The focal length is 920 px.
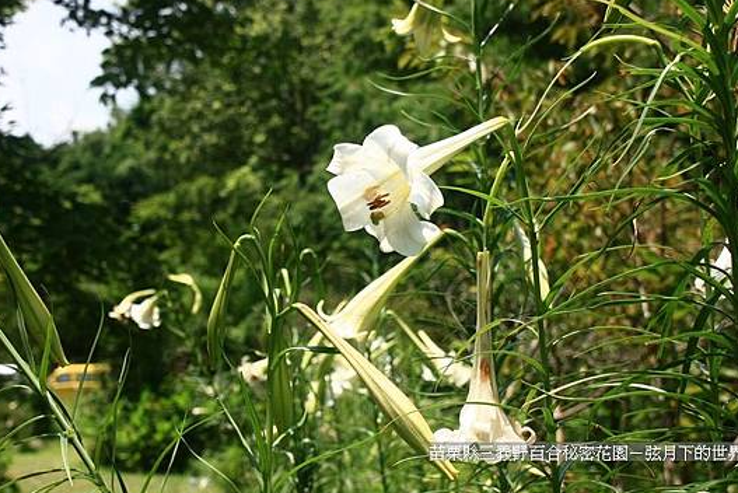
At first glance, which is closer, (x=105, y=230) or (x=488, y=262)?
(x=488, y=262)

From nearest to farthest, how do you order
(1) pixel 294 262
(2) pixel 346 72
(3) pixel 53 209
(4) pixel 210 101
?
(1) pixel 294 262, (3) pixel 53 209, (2) pixel 346 72, (4) pixel 210 101

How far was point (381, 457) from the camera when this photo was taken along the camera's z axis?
1.90 meters

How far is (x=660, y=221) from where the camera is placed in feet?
9.48

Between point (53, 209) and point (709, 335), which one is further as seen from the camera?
point (53, 209)

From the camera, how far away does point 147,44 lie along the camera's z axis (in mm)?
4875

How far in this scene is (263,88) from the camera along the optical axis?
1133cm

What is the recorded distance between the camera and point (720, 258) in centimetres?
103

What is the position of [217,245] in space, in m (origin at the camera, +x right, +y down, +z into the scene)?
(-1.41, -0.01, 8.59)

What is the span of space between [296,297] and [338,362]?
845 mm

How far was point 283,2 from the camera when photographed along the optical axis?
11917 millimetres

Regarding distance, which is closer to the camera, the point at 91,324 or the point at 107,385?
the point at 91,324

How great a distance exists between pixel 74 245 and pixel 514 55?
145 inches

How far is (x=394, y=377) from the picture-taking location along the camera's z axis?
6.73 ft

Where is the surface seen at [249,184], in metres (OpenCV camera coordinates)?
(-1.40, -0.73, 10.81)

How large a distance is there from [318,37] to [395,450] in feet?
31.5

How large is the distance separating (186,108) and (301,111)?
164 centimetres

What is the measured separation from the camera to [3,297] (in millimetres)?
7454

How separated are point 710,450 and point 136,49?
432 cm

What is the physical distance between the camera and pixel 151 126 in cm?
1275

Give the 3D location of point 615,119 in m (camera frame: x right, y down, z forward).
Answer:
(0.79, -0.41, 2.93)

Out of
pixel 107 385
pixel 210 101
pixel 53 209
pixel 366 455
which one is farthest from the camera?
pixel 210 101

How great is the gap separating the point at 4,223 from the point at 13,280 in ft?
12.0
